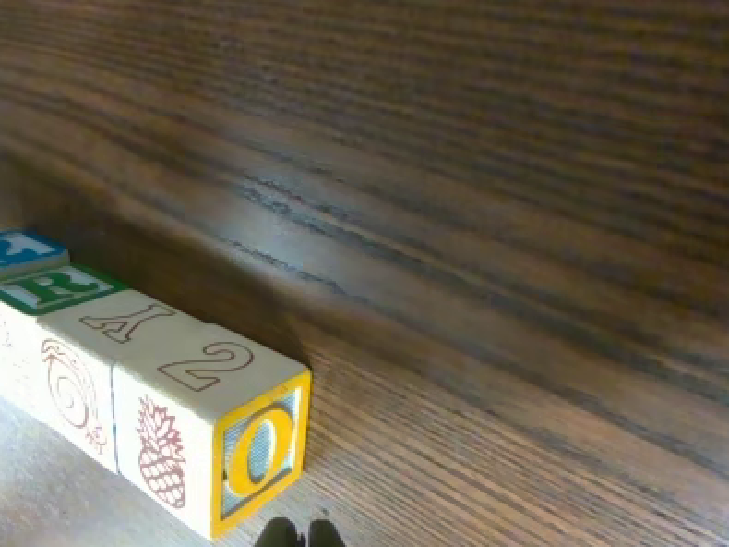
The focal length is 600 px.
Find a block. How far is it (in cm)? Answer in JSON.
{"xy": [211, 392], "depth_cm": 11.8}
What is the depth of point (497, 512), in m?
0.111
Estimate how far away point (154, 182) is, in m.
0.146
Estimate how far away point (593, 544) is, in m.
0.101
